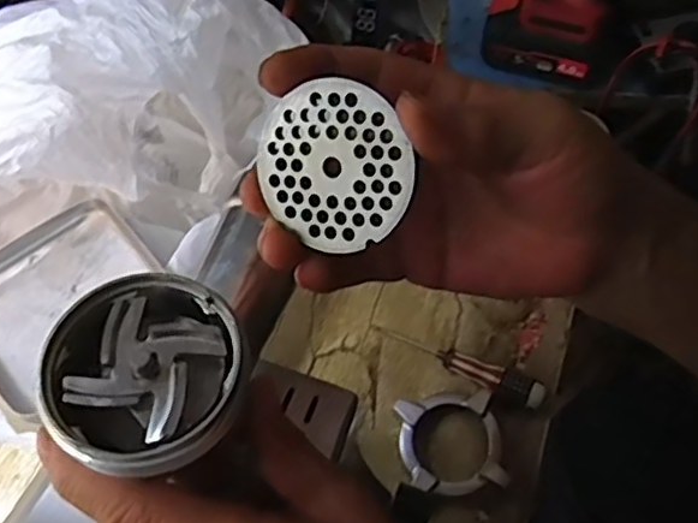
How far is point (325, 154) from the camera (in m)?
0.25
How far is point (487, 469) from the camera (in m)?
0.52
